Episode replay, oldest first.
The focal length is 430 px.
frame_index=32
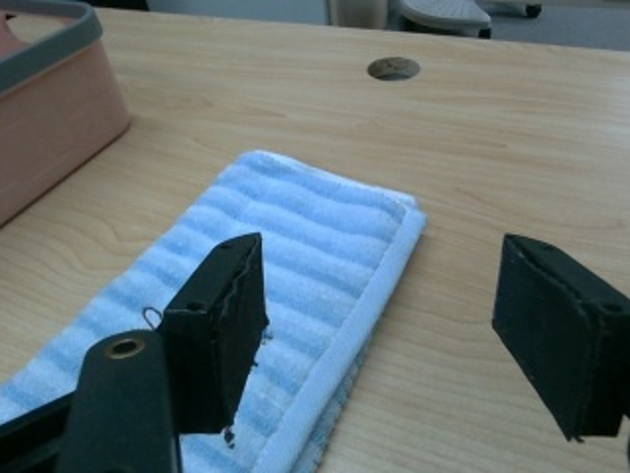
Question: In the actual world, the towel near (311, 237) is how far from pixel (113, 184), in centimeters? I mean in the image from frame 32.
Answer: 17.1 centimetres

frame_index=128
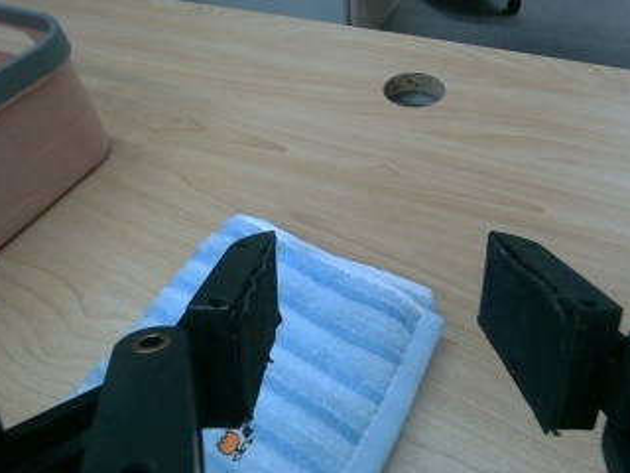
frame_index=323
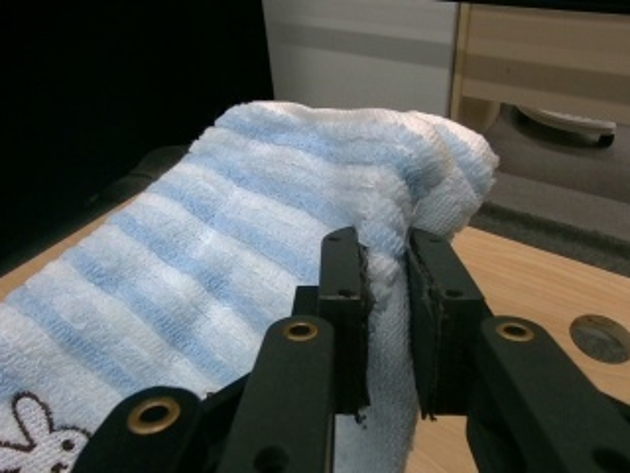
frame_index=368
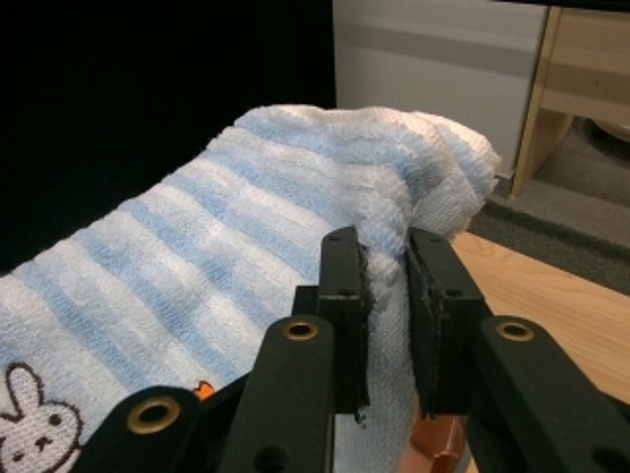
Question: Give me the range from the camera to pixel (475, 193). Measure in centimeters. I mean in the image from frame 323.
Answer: 11.9 centimetres

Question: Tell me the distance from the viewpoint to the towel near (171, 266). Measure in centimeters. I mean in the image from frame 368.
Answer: 12.2 centimetres

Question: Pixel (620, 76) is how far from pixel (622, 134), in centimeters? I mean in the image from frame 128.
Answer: 7.9 centimetres

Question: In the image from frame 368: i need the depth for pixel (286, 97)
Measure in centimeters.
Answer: 149.6 centimetres

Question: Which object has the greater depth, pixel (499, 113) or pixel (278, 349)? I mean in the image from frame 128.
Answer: pixel (499, 113)

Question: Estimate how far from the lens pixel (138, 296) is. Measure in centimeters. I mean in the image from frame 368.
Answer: 11.4 centimetres

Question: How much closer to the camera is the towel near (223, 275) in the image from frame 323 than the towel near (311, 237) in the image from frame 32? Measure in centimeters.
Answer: 11.3 centimetres

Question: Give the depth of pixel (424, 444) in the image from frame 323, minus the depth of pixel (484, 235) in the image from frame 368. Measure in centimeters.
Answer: -99.9 centimetres

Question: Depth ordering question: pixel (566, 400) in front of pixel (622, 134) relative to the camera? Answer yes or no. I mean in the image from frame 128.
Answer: yes

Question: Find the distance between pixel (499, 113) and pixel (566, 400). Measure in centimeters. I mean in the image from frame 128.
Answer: 28.7 centimetres

